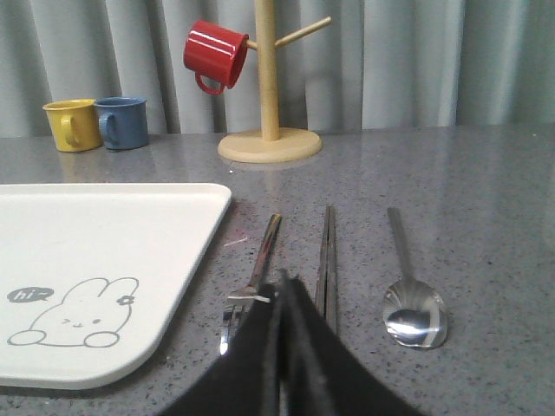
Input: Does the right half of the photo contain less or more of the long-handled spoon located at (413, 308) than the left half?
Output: more
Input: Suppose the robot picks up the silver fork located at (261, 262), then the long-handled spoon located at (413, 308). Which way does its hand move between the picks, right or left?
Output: right
